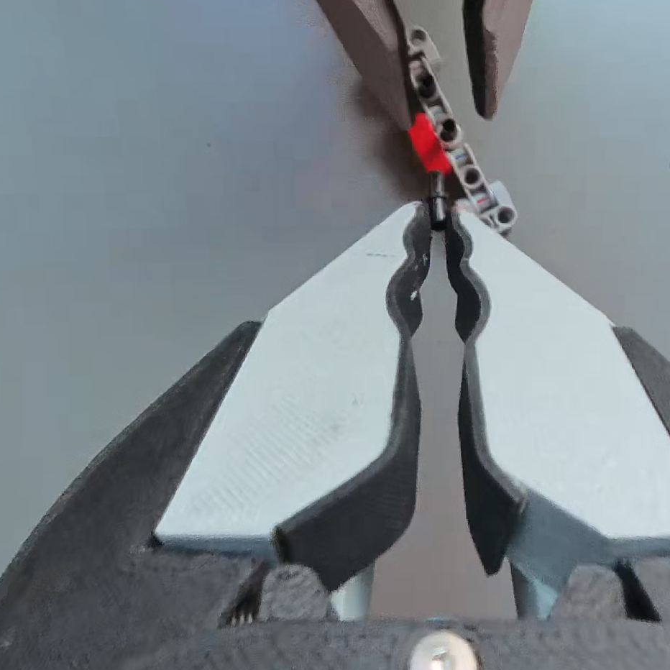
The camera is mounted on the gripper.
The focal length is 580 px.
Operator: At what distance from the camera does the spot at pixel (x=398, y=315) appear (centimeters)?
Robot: 10.1
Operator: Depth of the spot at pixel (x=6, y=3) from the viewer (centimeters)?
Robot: 21.0
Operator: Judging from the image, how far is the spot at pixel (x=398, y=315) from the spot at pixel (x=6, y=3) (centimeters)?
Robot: 19.8
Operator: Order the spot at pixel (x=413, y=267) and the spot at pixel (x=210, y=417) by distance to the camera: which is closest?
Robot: spot at pixel (x=210, y=417)
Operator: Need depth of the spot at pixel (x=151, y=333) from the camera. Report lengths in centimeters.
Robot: 20.7
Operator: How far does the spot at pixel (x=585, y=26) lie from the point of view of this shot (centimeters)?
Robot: 17.2
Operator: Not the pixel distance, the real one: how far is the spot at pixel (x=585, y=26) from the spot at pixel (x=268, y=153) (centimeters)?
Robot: 11.6
